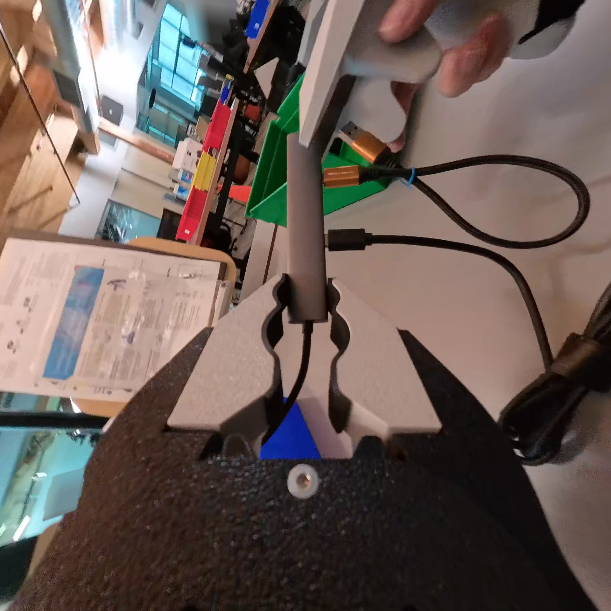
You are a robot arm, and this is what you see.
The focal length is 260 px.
How far is point (488,219) from me, looking through this camera (mm)?
216
Tell me how far it is between point (89,72) and point (488,219). Measure in mm.
6353
How far off is point (249,13) from point (544,69) (mm)?
3956
